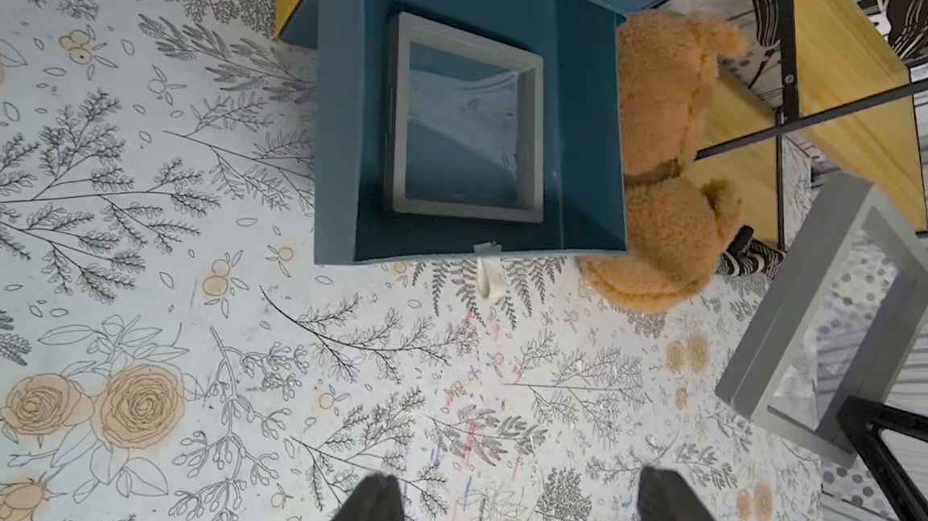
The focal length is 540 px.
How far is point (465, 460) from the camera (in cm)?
39.1
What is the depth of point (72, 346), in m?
0.269
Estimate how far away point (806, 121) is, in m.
0.448
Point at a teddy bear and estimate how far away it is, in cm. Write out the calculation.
Position in the image: (682, 219)
Opposite edges: (648, 311), (698, 15)
Apparent size = √((698 − 648)² + (311 − 15)²) = 300 px
Physical size ≈ 23.0 cm
Depth = focal length × physical size ÷ apparent size = 540 × 23.0 ÷ 300 = 41.4 cm
